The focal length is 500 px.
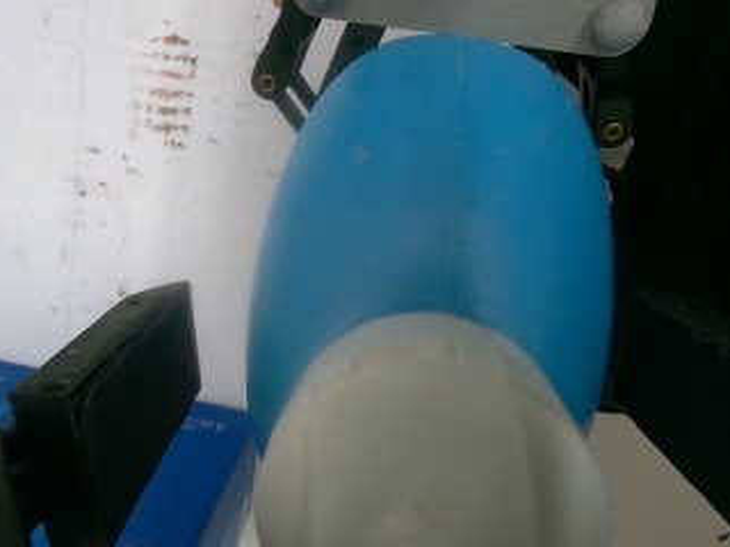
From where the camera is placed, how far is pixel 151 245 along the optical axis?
0.355m

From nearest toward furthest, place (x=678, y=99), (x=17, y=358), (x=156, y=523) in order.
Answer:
(x=156, y=523)
(x=678, y=99)
(x=17, y=358)

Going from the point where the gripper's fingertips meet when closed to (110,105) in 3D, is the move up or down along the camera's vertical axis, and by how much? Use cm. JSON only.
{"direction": "up", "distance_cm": 12.2}

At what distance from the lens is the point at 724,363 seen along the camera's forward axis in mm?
78

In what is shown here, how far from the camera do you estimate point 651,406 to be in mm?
92

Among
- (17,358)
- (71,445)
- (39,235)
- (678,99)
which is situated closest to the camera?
(71,445)

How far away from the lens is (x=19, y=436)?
2.46 inches

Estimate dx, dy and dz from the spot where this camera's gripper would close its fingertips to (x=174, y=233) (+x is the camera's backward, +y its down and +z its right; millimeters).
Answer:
(-239, -36, -144)

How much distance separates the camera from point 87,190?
1.141 ft

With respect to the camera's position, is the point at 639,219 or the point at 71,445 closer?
the point at 71,445

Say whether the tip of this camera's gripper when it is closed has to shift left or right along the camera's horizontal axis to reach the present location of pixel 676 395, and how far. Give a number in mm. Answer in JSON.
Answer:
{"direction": "right", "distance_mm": 47}

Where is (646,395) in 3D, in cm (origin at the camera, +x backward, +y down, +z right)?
(-9.3, 2.3, 5.3)

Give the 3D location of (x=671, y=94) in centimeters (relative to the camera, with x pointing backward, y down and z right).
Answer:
(-33.3, -12.0, 20.5)

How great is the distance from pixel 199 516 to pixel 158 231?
192 mm

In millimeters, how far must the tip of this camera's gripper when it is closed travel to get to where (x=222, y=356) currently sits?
290

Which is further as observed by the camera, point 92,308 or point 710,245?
point 92,308

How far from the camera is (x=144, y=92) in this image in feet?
1.083

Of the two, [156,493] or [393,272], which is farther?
[156,493]

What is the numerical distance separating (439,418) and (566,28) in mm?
113

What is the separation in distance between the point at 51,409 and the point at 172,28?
1.068 feet

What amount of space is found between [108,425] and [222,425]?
0.307 metres

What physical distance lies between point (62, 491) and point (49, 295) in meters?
0.363

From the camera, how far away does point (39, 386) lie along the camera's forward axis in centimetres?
6.3

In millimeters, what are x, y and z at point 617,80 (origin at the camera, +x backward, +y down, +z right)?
(-141, -55, 71)

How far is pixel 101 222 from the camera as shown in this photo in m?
0.353

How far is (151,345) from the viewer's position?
8.1cm

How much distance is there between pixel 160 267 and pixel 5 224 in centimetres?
12.0
